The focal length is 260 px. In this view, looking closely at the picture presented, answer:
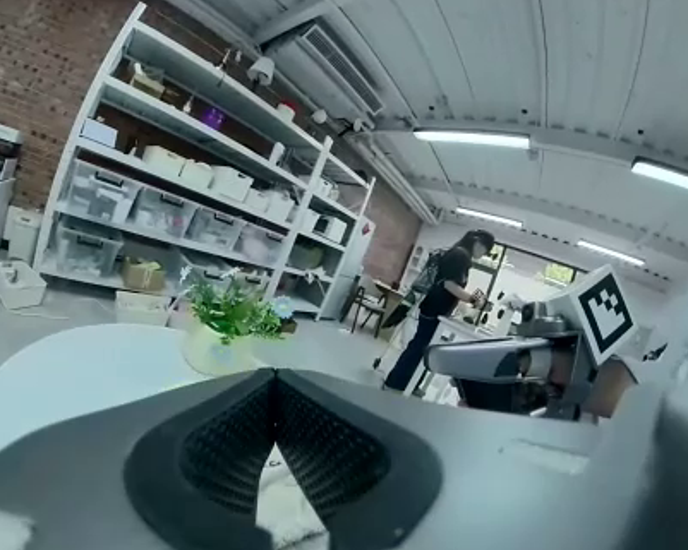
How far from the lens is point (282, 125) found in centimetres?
201.0

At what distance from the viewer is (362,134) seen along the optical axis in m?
3.21

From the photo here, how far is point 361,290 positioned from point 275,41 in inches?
126.24

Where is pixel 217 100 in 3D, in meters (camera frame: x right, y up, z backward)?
(-1.032, 1.531, -1.753)

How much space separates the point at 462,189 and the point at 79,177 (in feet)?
17.11

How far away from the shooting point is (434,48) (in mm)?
1779

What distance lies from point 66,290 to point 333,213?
9.280 feet

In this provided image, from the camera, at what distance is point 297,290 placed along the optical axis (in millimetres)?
3600

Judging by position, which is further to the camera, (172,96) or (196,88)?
(196,88)

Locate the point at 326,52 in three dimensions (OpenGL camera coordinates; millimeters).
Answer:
(-40, 1999, -1874)

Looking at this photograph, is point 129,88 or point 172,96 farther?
point 172,96

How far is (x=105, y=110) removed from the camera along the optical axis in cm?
117.5

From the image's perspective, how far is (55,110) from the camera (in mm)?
897

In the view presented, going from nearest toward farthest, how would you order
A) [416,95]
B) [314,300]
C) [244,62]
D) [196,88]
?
[196,88] < [244,62] < [416,95] < [314,300]

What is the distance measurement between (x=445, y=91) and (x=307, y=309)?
2.86m

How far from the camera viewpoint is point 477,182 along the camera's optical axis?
4.23 meters

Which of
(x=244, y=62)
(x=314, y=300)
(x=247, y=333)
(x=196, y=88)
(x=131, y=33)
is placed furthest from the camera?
(x=314, y=300)

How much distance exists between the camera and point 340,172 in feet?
9.51

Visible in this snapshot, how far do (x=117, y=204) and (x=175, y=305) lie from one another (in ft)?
2.73

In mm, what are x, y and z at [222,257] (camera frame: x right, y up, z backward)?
(-1081, 143, -2141)

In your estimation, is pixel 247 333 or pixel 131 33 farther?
pixel 131 33

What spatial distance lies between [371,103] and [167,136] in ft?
7.05

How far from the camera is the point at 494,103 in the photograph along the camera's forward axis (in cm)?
222.2
